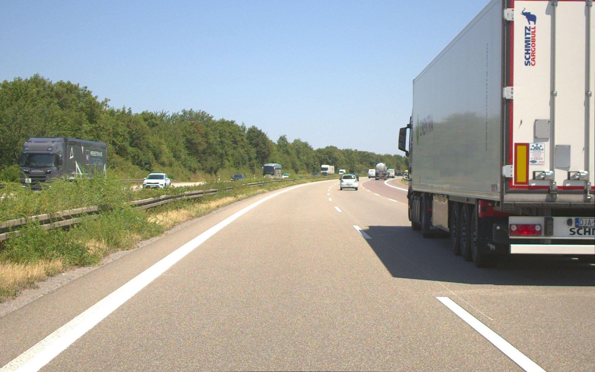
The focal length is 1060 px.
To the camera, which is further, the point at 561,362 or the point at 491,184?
the point at 491,184

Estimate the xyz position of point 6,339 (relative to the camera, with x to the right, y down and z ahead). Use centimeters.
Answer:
(-261, 141, 959)

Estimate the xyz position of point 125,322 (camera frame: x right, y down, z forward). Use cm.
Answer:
(-169, 139, 1058)

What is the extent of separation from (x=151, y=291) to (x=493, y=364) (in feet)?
19.8

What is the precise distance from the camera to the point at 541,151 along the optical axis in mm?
13184

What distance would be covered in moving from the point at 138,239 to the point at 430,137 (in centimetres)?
752

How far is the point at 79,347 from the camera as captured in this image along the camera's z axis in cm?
923

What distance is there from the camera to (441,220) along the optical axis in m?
23.5

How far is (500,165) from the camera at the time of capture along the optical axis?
49.7 ft

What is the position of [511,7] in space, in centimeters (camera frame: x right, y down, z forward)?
(295, -237, 1450)

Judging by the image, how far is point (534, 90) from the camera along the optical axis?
13134 mm

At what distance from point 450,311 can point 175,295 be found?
3.43 m

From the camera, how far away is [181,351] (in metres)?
8.97

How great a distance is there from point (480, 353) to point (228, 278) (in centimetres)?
652

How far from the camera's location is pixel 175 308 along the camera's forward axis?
11804 millimetres

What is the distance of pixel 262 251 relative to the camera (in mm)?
20583

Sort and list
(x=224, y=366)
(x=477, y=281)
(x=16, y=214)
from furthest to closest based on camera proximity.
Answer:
1. (x=16, y=214)
2. (x=477, y=281)
3. (x=224, y=366)

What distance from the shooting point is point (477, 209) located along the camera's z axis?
18.5 metres

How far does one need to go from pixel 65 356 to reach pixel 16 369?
611 millimetres

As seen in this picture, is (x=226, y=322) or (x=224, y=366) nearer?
(x=224, y=366)

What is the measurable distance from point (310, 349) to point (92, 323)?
261 cm

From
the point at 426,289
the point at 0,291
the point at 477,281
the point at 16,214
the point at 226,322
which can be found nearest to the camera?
the point at 226,322

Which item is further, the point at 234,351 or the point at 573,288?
the point at 573,288
